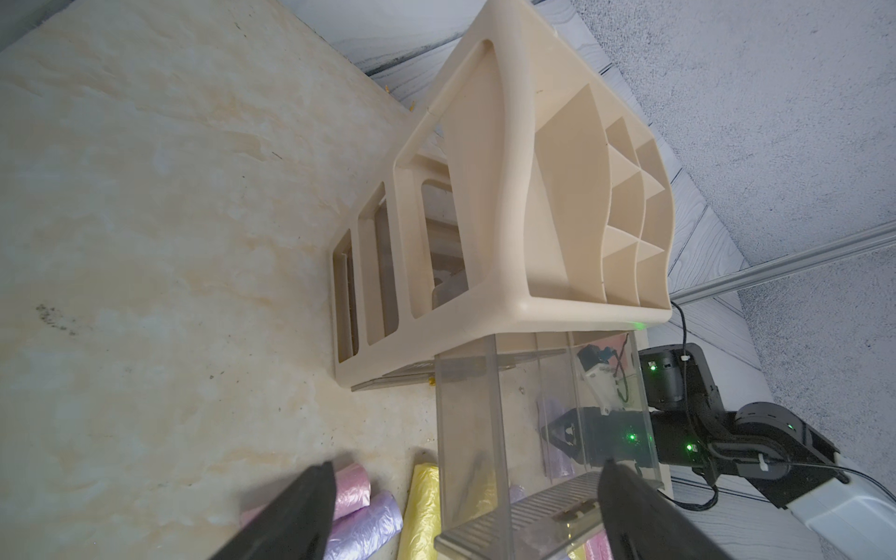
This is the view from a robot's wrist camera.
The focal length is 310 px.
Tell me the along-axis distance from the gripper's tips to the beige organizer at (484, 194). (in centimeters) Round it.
11cm ahead.
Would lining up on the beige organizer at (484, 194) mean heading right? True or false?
True.
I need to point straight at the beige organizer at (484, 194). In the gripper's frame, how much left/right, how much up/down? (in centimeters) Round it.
The gripper should go 1cm right and 6cm up.
